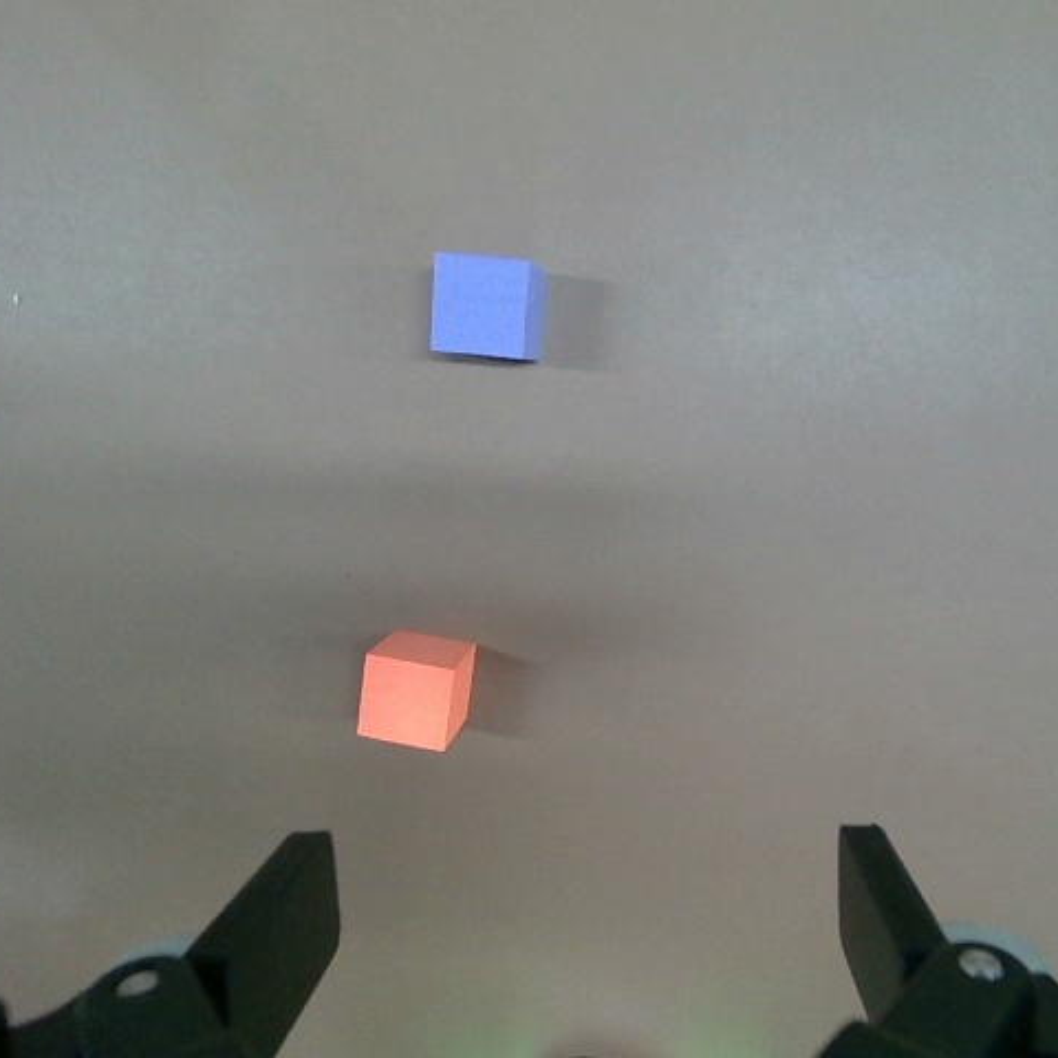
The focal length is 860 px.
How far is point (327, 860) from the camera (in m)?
0.16
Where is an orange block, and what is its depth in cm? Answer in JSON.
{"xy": [415, 688], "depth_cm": 57.7}
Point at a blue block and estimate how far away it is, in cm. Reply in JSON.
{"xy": [490, 298], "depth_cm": 52.5}
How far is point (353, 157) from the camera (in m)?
0.57
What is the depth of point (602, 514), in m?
0.61
